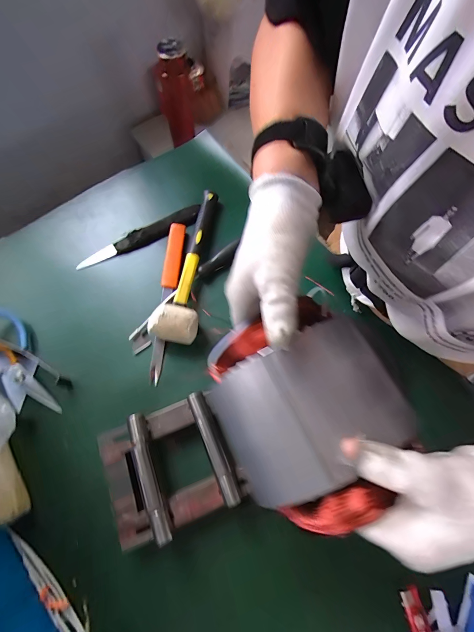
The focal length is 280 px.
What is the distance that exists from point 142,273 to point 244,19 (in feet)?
2.33

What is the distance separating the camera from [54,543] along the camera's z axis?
38.3 cm

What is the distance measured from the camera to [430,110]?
0.15 meters

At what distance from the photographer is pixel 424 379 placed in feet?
1.37

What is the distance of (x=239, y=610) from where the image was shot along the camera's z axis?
0.34m

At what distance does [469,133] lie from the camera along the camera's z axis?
0.502 ft

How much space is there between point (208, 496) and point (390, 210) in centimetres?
36.4

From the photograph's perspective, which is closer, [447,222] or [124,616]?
[447,222]

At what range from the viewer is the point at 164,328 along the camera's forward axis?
0.40 meters

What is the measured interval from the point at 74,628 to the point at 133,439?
21.8 centimetres

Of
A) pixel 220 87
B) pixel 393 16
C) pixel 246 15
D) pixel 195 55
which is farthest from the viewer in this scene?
pixel 220 87

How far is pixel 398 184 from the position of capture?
18.4 cm

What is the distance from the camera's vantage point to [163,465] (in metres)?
0.39

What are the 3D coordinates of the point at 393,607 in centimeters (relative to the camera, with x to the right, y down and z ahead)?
(19.1, 35.6, 34.7)

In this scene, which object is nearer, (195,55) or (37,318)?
(37,318)

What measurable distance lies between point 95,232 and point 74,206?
5.6 centimetres

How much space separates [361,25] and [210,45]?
850 mm

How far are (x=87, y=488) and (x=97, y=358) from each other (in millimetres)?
194

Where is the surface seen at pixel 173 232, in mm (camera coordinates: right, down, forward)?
(-111, -145, 496)

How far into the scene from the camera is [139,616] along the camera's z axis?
0.35m

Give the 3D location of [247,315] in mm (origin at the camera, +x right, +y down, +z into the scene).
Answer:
(8, -1, 231)

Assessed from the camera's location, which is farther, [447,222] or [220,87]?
[220,87]

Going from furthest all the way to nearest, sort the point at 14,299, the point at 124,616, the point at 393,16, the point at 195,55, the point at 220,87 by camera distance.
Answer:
the point at 220,87 → the point at 195,55 → the point at 14,299 → the point at 124,616 → the point at 393,16
